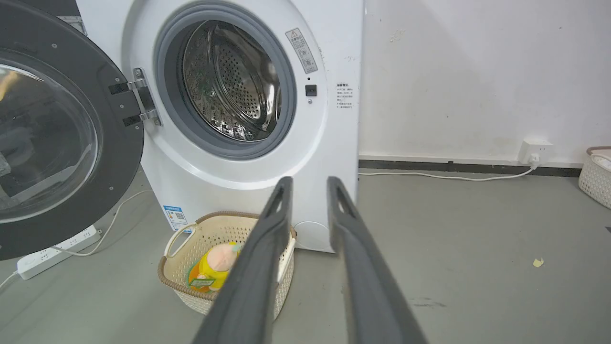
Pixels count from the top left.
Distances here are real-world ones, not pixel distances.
The straight-line distance between the spot at pixel (x=336, y=300) and the spot at pixel (x=55, y=162) is 685mm.
The distance between the lens and the spot at pixel (x=129, y=95) is 527mm.
The camera depth at the spot at pixel (x=336, y=300) is 584mm.
